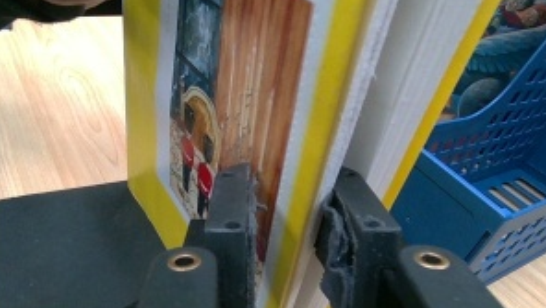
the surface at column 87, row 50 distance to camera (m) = 0.44
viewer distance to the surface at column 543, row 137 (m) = 0.41
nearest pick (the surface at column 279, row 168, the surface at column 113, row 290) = surface at column 279, row 168
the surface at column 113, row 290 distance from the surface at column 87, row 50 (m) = 0.35
